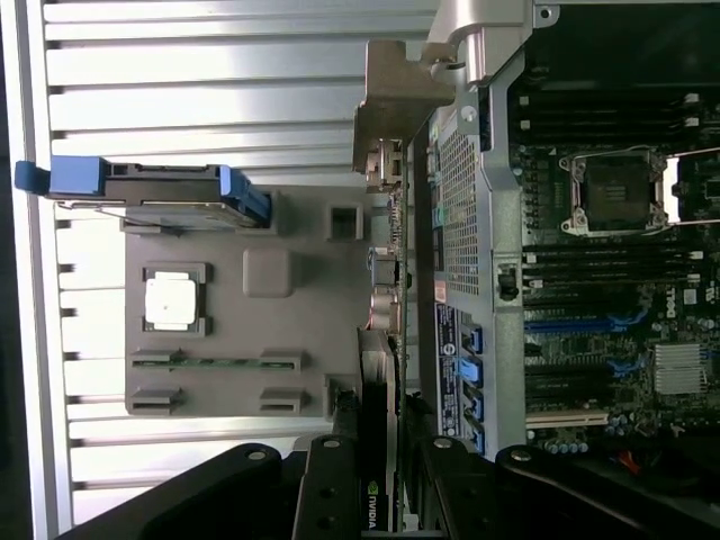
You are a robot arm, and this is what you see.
(1) How far does the camera sit from the surface at (654, 254)? (Unit: cm)
Solution: From the lens, the surface at (654, 254) is about 39.2 cm away.
(2) What's the distance between the surface at (691, 451) and the surface at (654, 254)? (Unit: cm)
Solution: The distance separating the surface at (691, 451) and the surface at (654, 254) is roughly 16.5 cm.
(3) How far off is the surface at (630, 376) from whoever took this picture? (Unit: cm)
Solution: Looking through the camera, the surface at (630, 376) is about 39.5 cm away.
(4) Depth estimate for the surface at (615, 468), please. (Unit: cm)
Solution: The z-distance from the camera to the surface at (615, 468) is 37.1 cm.
(5) Can you tell how far the surface at (537, 168) is from the camera? (Unit: cm)
Solution: The image puts the surface at (537, 168) at a depth of 38.5 cm.
(6) Quick one: depth of the surface at (691, 451)? (Unit: cm)
Solution: The camera sees the surface at (691, 451) at a depth of 35.2 cm.
